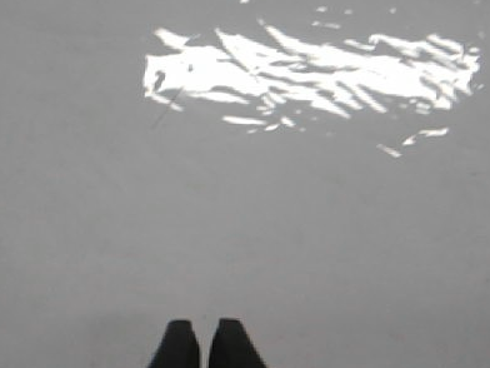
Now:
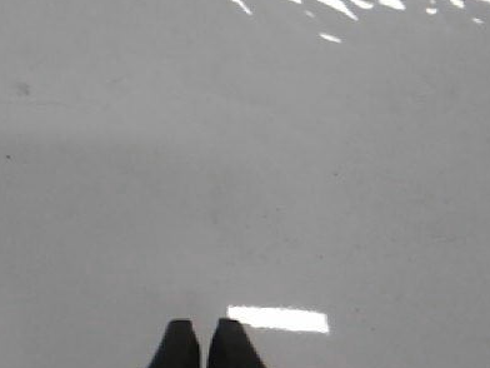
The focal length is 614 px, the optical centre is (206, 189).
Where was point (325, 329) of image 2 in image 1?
out of view
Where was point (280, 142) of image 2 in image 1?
[148, 295]
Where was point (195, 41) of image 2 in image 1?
[67, 207]
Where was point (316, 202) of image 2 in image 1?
hidden
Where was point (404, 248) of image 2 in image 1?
out of view
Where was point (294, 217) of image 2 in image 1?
hidden
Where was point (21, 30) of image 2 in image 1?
out of view
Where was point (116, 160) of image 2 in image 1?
out of view
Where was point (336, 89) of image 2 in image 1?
[196, 244]
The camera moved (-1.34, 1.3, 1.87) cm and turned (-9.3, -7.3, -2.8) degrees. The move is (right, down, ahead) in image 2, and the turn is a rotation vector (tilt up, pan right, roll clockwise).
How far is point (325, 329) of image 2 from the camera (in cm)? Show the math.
Match in image 1: out of view, so can't triangulate
Depth by eye ≈ 15.2 cm
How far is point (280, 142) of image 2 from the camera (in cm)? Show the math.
Match in image 1: (148, 295)
Lens distortion: small
Without the rotation = (148, 295) rotated by (9.3, 7.3, 2.8) degrees = (224, 193)
Disparity in x = 224 - 280 = -56 px
Pixels from centre = 224 - 206 = 18 px
Depth = (focal length · move right - pixels from centre · move ahead) / disparity = (614 · (-1.34) - 18 · 1.87) / (-56) = (-822.76 - 33.66) / (-56) = -856.42 / (-56) = 15.3 cm
